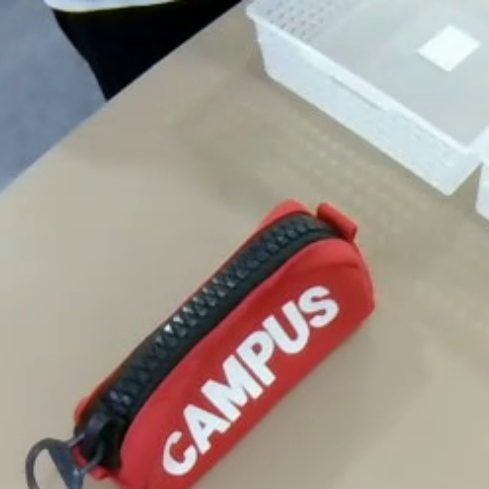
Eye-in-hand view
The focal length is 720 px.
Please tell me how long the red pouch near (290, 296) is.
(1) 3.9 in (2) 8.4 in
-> (2)
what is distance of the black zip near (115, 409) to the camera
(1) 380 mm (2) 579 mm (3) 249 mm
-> (1)
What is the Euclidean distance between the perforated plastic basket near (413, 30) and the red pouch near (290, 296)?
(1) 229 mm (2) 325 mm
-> (2)
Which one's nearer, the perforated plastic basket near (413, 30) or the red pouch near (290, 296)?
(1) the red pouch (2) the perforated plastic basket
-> (1)
